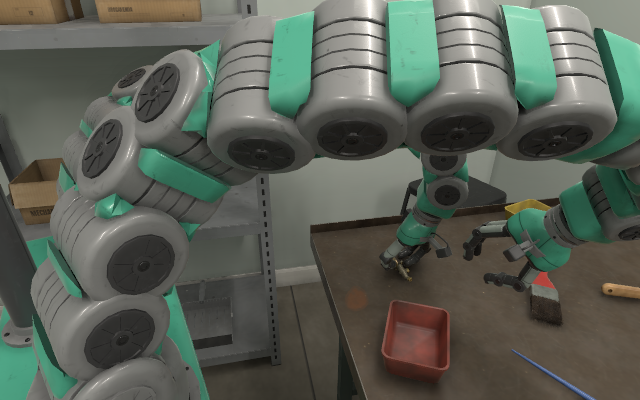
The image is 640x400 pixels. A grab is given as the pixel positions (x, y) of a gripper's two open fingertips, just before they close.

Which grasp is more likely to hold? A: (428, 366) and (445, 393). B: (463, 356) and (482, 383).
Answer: A

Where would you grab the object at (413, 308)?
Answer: [[429, 349], [458, 354]]

